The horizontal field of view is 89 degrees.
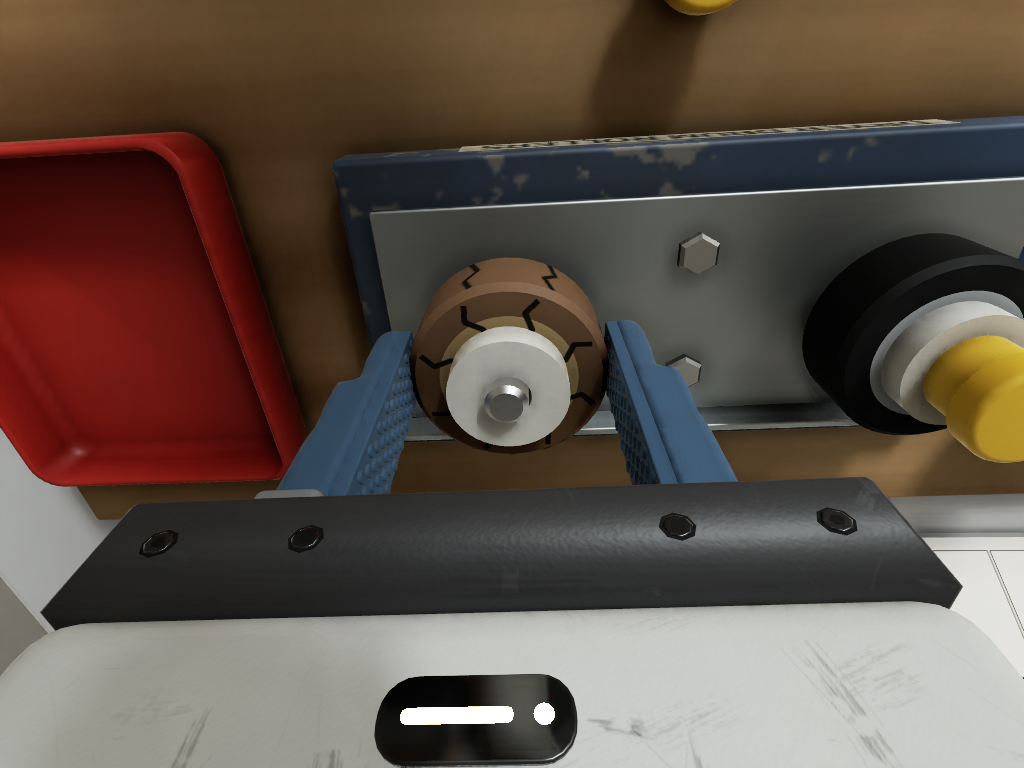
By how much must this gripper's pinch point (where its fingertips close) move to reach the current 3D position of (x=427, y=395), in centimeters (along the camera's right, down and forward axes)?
(-2.4, 1.3, -0.9)

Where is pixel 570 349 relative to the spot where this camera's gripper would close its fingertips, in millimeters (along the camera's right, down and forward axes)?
(17, 0, -18)

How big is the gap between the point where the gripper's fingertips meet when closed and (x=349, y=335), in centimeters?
8.0

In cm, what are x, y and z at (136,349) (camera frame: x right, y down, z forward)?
(-15.1, -1.4, 21.0)

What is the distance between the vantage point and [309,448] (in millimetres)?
110

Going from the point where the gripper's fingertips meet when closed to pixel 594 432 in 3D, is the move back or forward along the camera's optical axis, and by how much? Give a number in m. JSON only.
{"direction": "forward", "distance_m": 0.032}

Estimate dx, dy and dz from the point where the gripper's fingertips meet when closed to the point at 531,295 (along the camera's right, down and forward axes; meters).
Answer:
(0.006, -0.014, -0.026)

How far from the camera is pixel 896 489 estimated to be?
248 millimetres

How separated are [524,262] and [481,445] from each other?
5.7 cm

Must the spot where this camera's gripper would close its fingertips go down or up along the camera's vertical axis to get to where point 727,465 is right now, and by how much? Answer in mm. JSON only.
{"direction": "down", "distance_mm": 25}

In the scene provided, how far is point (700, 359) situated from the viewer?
0.629 feet

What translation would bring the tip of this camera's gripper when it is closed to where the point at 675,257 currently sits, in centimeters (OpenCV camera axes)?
(5.4, -3.2, 0.9)

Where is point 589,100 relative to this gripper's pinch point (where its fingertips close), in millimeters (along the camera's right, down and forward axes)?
(25, -80, 2)

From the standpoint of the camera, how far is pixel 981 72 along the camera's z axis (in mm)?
160

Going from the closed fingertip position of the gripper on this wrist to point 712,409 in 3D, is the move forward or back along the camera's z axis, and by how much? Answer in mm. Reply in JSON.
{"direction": "forward", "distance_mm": 38}

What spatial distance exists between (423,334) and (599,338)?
0.160 ft

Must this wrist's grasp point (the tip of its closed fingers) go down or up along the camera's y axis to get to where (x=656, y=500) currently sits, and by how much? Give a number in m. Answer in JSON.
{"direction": "down", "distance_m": 0.026}

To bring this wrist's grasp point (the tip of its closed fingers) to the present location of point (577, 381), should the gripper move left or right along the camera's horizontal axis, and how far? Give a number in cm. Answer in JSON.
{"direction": "right", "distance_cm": 2.0}

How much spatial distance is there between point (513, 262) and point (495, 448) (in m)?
0.057

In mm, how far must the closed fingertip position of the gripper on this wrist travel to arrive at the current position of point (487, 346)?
29
